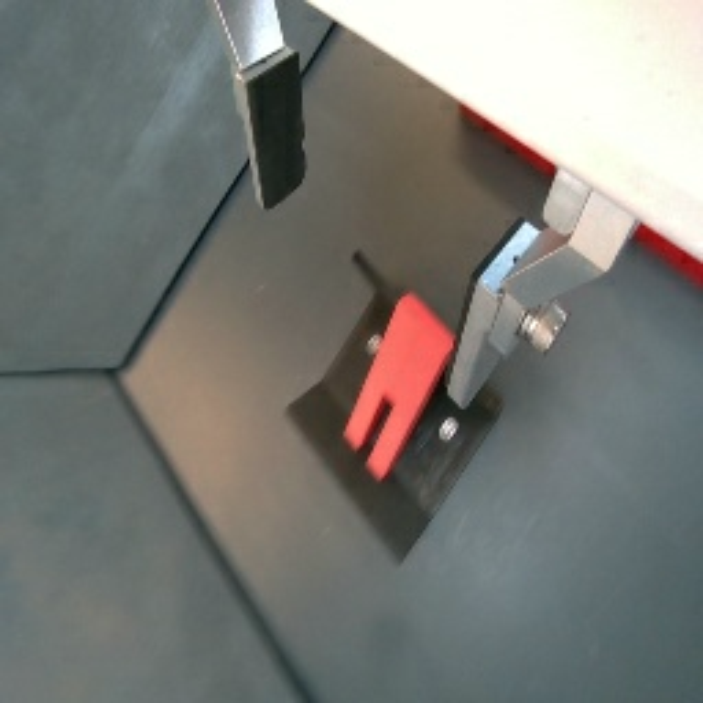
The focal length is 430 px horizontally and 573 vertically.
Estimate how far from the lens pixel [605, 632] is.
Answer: 28.0 cm
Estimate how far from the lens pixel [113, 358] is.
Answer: 42.6 cm
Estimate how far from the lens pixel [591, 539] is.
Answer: 28.9 cm
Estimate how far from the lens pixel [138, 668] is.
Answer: 31.4 cm
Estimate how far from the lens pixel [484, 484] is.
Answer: 31.5 cm
